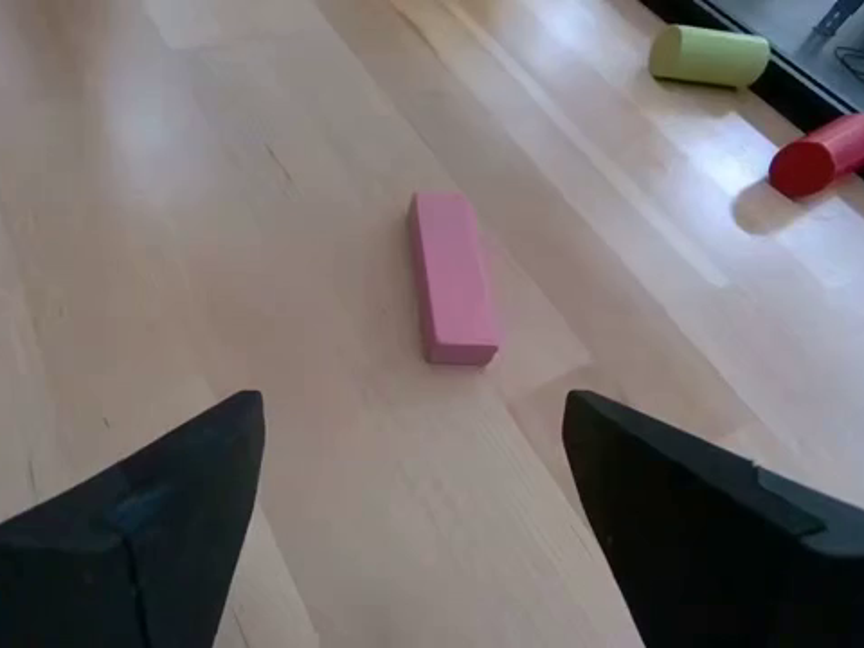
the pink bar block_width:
27 mm.
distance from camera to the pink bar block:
223 mm.
